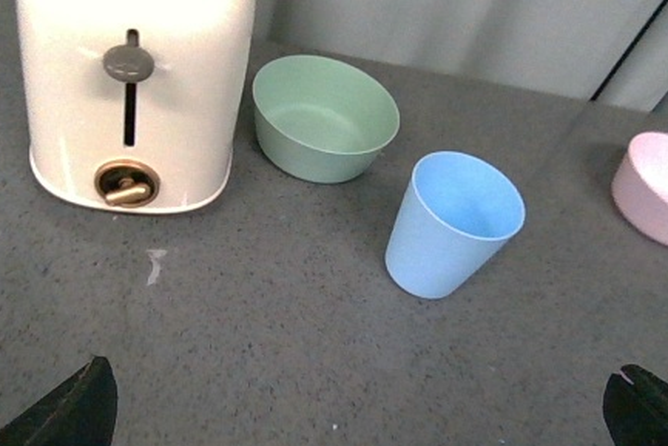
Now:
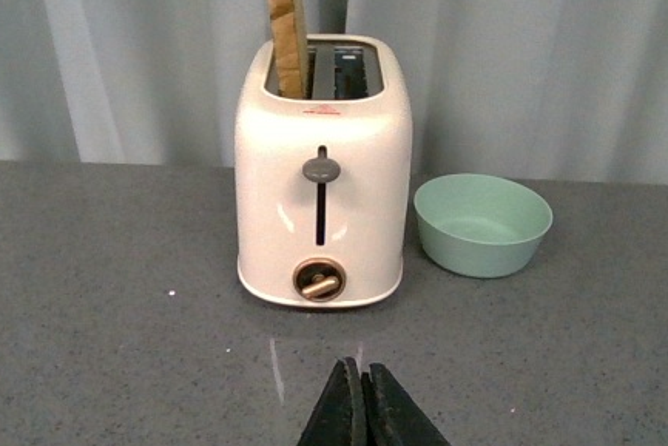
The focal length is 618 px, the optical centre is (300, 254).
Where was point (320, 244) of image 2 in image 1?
[128, 145]
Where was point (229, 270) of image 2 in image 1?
[21, 151]
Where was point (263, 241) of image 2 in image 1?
[56, 132]
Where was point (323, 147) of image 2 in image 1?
[133, 30]
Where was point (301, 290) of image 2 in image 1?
[105, 195]
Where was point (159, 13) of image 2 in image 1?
out of view
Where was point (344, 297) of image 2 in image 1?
[157, 203]
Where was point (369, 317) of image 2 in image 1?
[186, 223]
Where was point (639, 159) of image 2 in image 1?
[494, 56]
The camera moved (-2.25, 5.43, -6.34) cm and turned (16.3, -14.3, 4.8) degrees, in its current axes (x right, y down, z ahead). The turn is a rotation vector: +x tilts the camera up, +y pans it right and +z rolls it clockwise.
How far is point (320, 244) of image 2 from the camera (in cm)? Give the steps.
Match in image 1: (128, 145)
Lens distortion: small
With the camera's turn undone = (128, 145) rotated by (-16.3, 14.3, -4.8) degrees = (287, 331)
Parallax in y = 331 - 244 = 87 px
Pixels from centre = 331 - 254 = 77 px
Depth = (focal length · move down - pixels from centre · move ahead) / parallax = (618 · 5.43 - 77 · (-6.34)) / 87 = (3355.74 - (-488.18)) / 87 = 3843.92 / 87 = 44.2 cm
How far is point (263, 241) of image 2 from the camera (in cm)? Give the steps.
Match in image 1: (56, 132)
Lens distortion: small
With the camera's turn undone = (56, 132) rotated by (-16.3, 14.3, -4.8) degrees = (222, 325)
Parallax in y = 325 - 241 = 84 px
Pixels from centre = 325 - 254 = 71 px
Depth = (focal length · move down - pixels from centre · move ahead) / parallax = (618 · 5.43 - 71 · (-6.34)) / 84 = (3355.74 - (-450.14)) / 84 = 3805.88 / 84 = 45.3 cm
